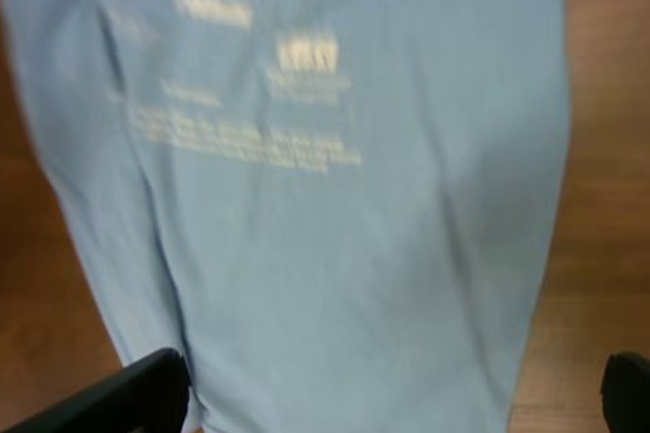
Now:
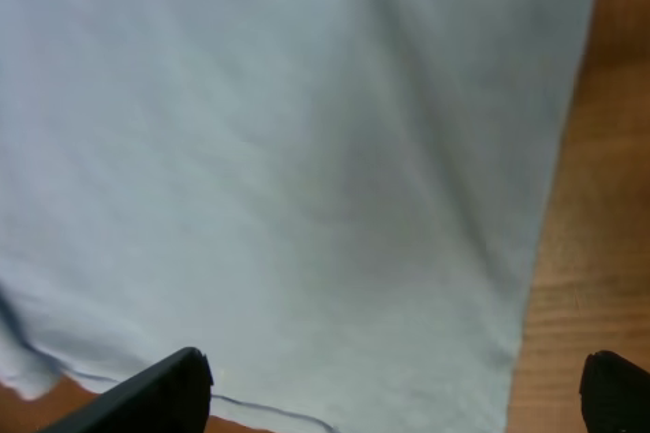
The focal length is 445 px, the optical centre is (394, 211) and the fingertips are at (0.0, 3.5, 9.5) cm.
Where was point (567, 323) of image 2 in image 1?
[534, 431]
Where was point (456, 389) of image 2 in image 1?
out of view
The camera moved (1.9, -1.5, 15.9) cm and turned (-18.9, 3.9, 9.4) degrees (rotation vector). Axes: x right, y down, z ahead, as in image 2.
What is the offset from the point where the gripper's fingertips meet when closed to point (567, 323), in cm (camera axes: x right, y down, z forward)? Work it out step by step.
Same point in image 1: (534, 431)
Lens distortion: small
With the camera's turn undone = (534, 431) rotated by (18.9, -3.9, -9.4) degrees = (509, 247)
Parallax in y = 247 - 323 = -76 px
Pixels from centre = 247 - 211 = 36 px
Depth = (focal length * move down - pixels from centre * move ahead) / parallax = (445 * (-1.5) - 36 * 15.9) / (-76) = (-667.5 - 572.4) / (-76) = -1239.9 / (-76) = 16.3 cm
Right of the camera = (x - centre x) * depth / focal length = (567 - 394) * 16.3 / 445 = 6.3 cm
Down from the camera = (y - centre y) * depth / focal length = (323 - 211) * 16.3 / 445 = 4.1 cm
From the fingertips = (right, down, depth) - fingertips = (6.3, 4.1, 16.3) - (0.0, 3.5, 9.5) = (6.3, 0.6, 6.8) cm
Would the fingertips close on that exact spot? no
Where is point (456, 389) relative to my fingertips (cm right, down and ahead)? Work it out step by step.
Same point in image 1: out of view, so can't triangulate
Depth by eye ≈ 20.4 cm
Right of the camera = (x - centre x) * depth / focal length = (456 - 394) * 20.4 / 445 = 2.8 cm
Down from the camera = (y - centre y) * depth / focal length = (389 - 211) * 20.4 / 445 = 8.2 cm
From the fingertips = (right, down, depth) - fingertips = (2.8, 8.2, 20.4) - (0.0, 3.5, 9.5) = (2.8, 4.7, 10.9) cm
Would the fingertips close on that exact spot? no
